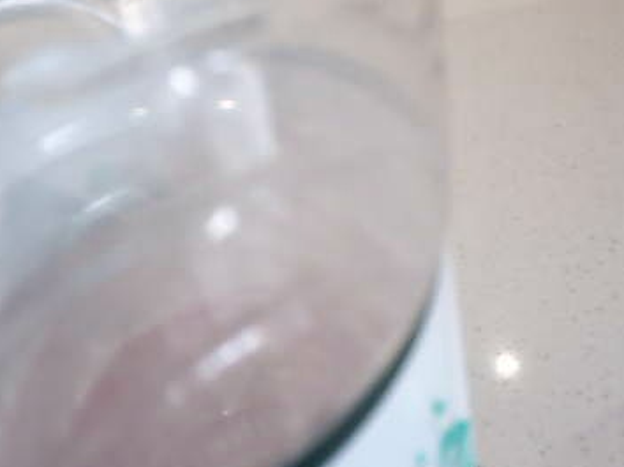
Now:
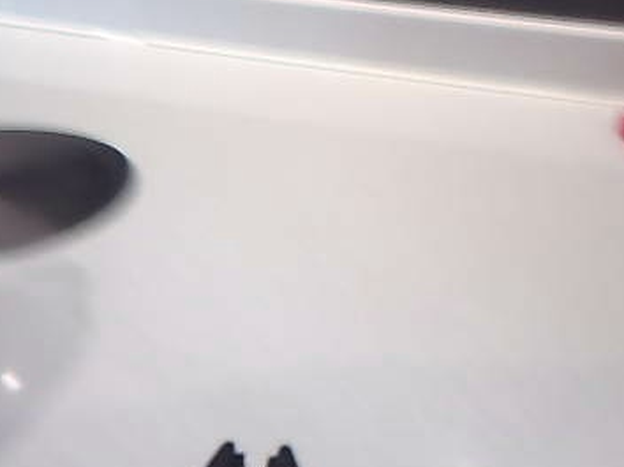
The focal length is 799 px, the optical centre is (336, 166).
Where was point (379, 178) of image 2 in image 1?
[562, 61]
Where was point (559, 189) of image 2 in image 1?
out of view
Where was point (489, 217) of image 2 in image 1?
out of view
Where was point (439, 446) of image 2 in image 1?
out of view
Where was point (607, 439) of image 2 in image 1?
out of view
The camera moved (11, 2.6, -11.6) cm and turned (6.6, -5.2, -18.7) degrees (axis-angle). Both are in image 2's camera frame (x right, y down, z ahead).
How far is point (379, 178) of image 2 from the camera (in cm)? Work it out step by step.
In image 1: (562, 61)
Lens distortion: small
With the camera's turn undone = (562, 61) rotated by (-6.6, 5.2, 18.7) degrees = (648, 242)
Disparity in x = 648 - 379 = 269 px
Pixels from centre = 648 - 336 = 312 px
Depth = (focal length × move right - pixels from centre × move ahead) / disparity = (799 × 11 - 312 × (-11.6)) / 269 = (8789 - (-3619.2)) / 269 = 12408.2 / 269 = 46.1 cm
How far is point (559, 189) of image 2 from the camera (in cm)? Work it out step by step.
In image 1: out of view, so can't triangulate
Depth ≈ 46.5 cm
